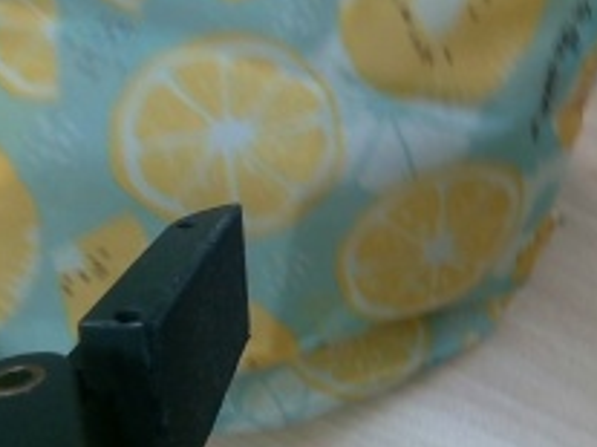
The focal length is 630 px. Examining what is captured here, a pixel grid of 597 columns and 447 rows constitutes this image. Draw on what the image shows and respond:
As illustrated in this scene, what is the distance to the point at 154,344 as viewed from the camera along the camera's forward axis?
0.233ft

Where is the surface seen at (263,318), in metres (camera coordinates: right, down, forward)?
(-0.008, 0.024, 0.161)

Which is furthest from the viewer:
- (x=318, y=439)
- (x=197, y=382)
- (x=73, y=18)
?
(x=318, y=439)

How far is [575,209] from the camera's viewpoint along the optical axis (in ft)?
0.800

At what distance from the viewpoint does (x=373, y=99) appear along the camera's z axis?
14.2 centimetres

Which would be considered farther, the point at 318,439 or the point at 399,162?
the point at 318,439

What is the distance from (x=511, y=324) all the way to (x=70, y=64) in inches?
6.61

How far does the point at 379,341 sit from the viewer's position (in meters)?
0.199

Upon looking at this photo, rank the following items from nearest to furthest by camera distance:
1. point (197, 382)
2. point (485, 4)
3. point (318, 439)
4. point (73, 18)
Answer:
point (197, 382) → point (485, 4) → point (73, 18) → point (318, 439)

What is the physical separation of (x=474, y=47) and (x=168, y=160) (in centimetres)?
7.5

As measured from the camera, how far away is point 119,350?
0.071 metres

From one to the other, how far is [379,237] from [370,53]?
45mm

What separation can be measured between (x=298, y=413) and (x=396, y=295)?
0.166ft

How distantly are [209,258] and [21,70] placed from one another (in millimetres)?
98

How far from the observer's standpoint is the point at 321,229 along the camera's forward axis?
0.152 m

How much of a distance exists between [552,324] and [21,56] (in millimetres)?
189

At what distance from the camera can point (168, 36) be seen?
0.149 metres

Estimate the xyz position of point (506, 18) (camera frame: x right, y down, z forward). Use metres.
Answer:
(0.046, -0.046, 0.133)

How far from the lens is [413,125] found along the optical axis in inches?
5.63

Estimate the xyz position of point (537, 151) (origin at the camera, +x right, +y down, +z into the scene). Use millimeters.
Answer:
(61, -18, 152)

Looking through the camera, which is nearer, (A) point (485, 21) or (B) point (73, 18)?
(A) point (485, 21)

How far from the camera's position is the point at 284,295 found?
159mm

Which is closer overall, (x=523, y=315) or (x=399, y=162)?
(x=399, y=162)
